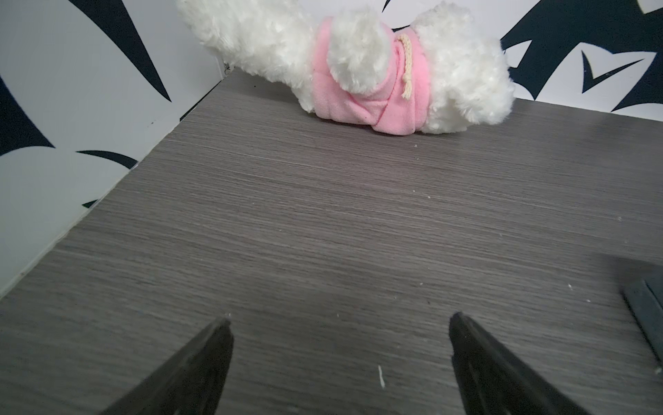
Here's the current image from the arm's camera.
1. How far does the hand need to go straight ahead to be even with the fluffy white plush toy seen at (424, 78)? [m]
To be level with the fluffy white plush toy seen at (424, 78), the gripper must still advance 0.188 m.
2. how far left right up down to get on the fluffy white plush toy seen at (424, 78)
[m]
The sideways and vertical offset from the gripper's axis to the fluffy white plush toy seen at (424, 78) is 0.087 m to the right and 0.086 m up.
